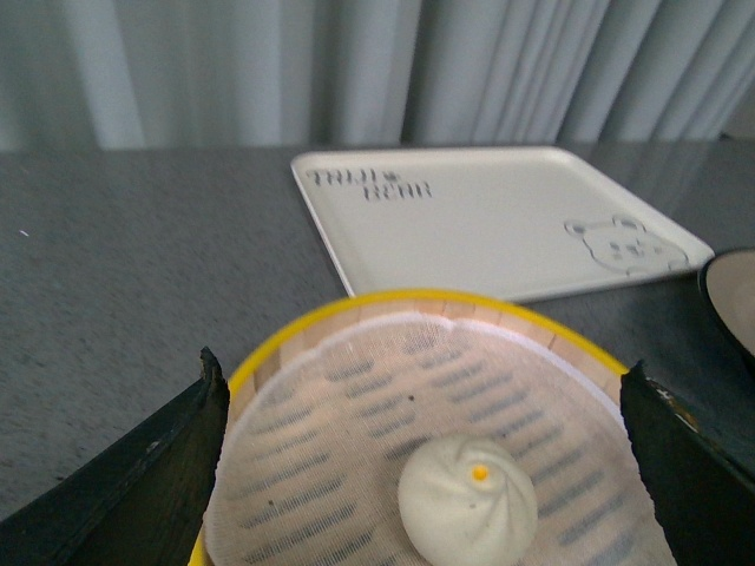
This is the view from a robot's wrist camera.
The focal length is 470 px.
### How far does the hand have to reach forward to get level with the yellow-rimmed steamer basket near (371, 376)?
approx. 13.0 cm

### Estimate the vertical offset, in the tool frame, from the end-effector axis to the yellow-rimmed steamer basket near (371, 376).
down by 10.8 cm

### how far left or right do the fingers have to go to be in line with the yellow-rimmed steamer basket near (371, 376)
left by 1.2 cm

